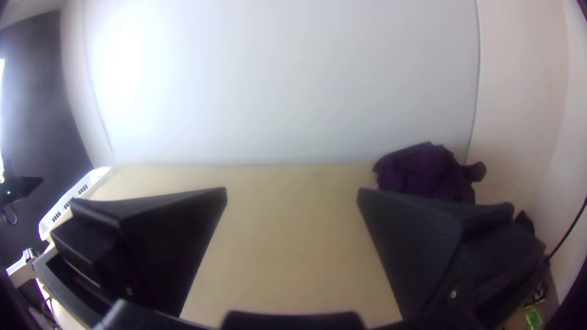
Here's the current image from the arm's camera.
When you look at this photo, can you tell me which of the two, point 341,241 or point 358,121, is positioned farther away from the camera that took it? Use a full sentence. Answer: From the camera's viewpoint, the farther of point 341,241 and point 358,121 is point 358,121.
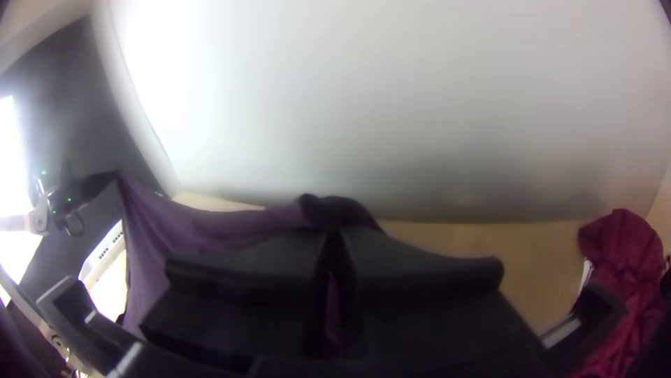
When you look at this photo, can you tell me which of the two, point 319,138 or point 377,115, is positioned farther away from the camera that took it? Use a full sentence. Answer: From the camera's viewpoint, the farther of point 319,138 and point 377,115 is point 319,138.
